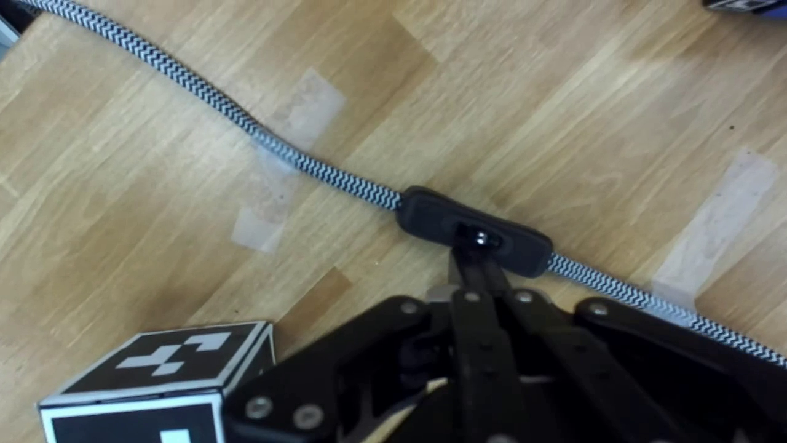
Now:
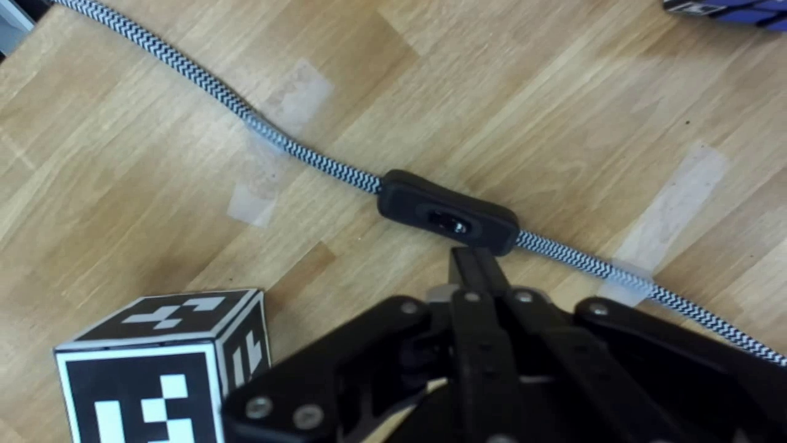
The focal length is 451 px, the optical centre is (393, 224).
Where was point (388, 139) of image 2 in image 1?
[406, 154]
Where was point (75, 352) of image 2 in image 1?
[63, 408]
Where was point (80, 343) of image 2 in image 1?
[68, 396]
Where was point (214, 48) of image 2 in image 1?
[214, 60]
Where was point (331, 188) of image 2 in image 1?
[345, 208]
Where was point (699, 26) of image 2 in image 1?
[741, 24]
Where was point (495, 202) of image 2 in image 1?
[524, 220]
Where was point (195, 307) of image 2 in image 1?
[199, 347]
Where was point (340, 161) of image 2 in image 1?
[357, 175]
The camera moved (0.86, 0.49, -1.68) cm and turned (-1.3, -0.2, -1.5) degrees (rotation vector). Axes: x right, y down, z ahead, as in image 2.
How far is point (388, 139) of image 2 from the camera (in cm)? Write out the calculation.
Match in image 1: (406, 154)
Lens distortion: small
Without the rotation = (406, 154) rotated by (1.3, 0.2, 1.5) degrees = (410, 144)
Disparity in x = 410 − 388 = 22 px
Pixels from centre = 410 − 393 = 17 px
Depth = (focal length × move right − pixels from centre × move ahead) / disparity = (451 × 0.86 − 17 × (-1.68)) / 22 = (387.86 − (-28.56)) / 22 = 416.42 / 22 = 18.9 cm
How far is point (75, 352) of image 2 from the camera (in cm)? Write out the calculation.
Match in image 1: (63, 408)
Lens distortion: small
Without the rotation = (63, 408) rotated by (1.3, 0.2, 1.5) degrees = (64, 387)
Disparity in y = 387 − 352 = 35 px
Pixels from centre = 387 − 224 = 163 px
Depth = (focal length × move down − pixels from centre × move ahead) / disparity = (451 × 0.49 − 163 × (-1.68)) / 35 = (220.99 − (-273.84)) / 35 = 494.83 / 35 = 14.1 cm
